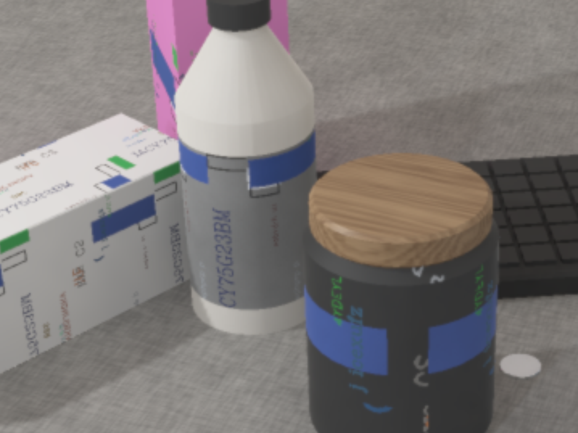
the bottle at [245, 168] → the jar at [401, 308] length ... 0.134 metres.
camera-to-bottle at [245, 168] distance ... 0.765 metres.
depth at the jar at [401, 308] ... 0.666 metres.
